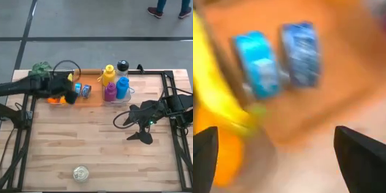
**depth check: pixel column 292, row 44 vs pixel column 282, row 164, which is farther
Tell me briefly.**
Pixel column 282, row 164, by depth.

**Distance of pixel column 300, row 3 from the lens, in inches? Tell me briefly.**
Looks like 14.7 inches.

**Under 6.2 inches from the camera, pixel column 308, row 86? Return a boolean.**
false

